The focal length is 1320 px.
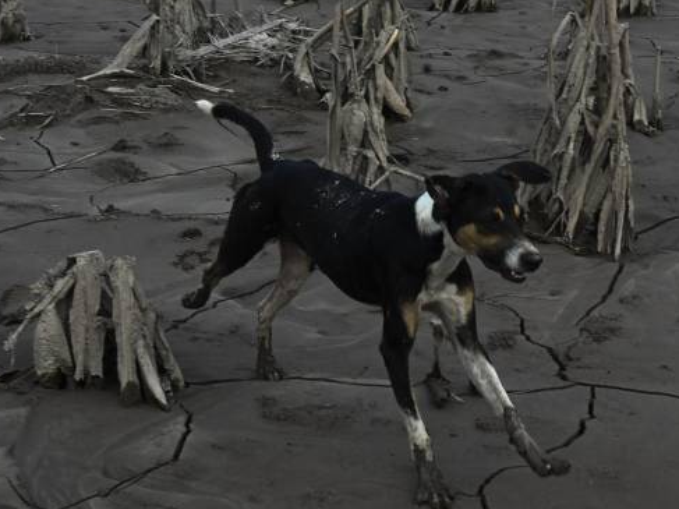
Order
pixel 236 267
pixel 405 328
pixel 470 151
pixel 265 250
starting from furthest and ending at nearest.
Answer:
pixel 470 151 → pixel 265 250 → pixel 236 267 → pixel 405 328

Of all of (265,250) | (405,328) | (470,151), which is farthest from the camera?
(470,151)

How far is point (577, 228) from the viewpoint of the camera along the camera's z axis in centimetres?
586

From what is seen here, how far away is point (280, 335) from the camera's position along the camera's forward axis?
5.17m

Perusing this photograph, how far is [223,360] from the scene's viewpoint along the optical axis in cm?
496

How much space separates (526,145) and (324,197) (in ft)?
9.54

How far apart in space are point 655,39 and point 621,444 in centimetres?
534

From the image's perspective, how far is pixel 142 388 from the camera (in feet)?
15.0

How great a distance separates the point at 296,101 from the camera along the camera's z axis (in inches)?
305

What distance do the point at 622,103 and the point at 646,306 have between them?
948 mm

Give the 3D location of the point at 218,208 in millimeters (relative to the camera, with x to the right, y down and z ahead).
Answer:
(-583, -222, 6403)

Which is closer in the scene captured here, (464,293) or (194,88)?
(464,293)

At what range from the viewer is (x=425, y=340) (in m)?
5.04

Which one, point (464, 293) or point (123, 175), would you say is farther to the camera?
point (123, 175)

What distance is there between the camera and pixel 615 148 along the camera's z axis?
5.67 m

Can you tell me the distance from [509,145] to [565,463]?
3322 millimetres

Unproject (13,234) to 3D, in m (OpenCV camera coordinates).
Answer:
(-1.47, -0.09, 6.07)

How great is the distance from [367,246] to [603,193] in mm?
1901

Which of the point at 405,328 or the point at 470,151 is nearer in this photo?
the point at 405,328

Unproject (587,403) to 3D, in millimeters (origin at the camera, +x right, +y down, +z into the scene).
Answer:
(874, 526, 4588)

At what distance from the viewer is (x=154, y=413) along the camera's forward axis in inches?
177

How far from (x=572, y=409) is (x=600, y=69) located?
1.89 meters

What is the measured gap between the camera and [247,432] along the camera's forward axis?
4395 millimetres
